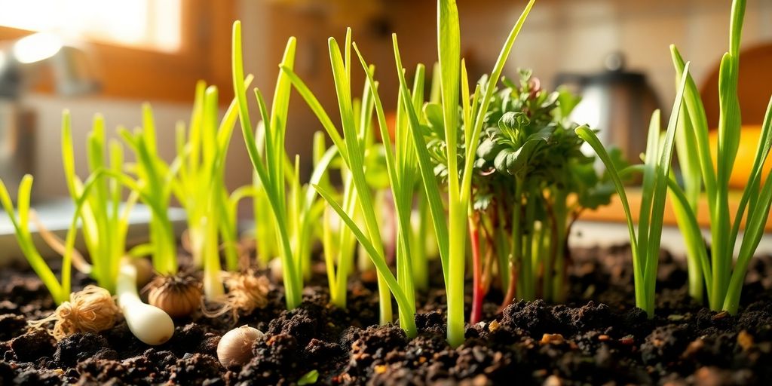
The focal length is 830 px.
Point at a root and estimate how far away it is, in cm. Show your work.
Location: (82, 314)
Edges: (30, 326), (114, 301)
Apparent span = √((114 - 30)² + (326 - 301)²) = 88 px
Real span ≈ 4.6 cm
Depth = focal length · real span / apparent span = 830 · 4.6 / 88 = 43.4 cm
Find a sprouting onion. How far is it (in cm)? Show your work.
Location: (271, 157)
Edges: (236, 21), (294, 306)
Apparent span = √((294 - 236)² + (306 - 21)²) = 291 px
Real span ≈ 15.2 cm
Depth = focal length · real span / apparent span = 830 · 15.2 / 291 = 43.4 cm
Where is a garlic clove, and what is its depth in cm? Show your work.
Location: (237, 346)
Edges: (220, 362), (255, 328)
Apparent span = √((255 - 220)² + (362 - 328)²) = 49 px
Real span ≈ 2.3 cm
Depth = focal length · real span / apparent span = 830 · 2.3 / 49 = 39.0 cm
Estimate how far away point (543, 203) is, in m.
0.463
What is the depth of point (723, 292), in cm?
42.0
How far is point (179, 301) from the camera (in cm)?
45.4
